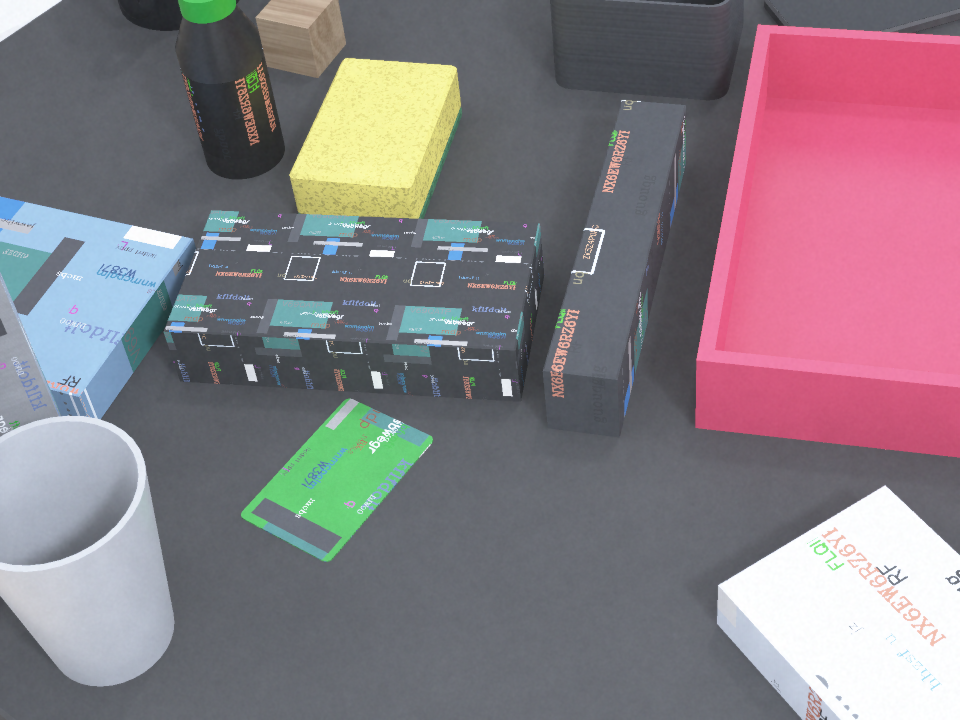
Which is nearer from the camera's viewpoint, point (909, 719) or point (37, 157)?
point (909, 719)

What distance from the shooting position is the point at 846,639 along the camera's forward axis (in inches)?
25.75

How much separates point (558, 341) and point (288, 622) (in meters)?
0.181

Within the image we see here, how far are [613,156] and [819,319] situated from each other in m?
0.138

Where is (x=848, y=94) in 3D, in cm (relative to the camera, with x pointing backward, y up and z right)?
(-92.2, 15.1, 21.0)

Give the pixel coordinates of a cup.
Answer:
(62,514)

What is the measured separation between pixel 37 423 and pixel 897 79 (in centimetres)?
51.3

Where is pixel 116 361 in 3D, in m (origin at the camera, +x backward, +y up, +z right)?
(-0.816, -0.001, -0.183)

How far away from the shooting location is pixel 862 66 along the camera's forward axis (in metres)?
0.906

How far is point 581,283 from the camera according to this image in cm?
78.9

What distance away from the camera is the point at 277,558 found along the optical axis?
745 millimetres

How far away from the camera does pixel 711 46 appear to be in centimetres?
91.5

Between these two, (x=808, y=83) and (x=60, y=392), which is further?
(x=808, y=83)

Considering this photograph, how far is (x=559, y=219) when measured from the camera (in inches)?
34.85

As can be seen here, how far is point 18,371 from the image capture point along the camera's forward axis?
2.248ft

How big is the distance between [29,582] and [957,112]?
0.573 meters

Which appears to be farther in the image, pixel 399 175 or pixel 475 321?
pixel 399 175

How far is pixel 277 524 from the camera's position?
29.83 inches

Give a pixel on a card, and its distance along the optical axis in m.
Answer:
(337,479), 0.773 m
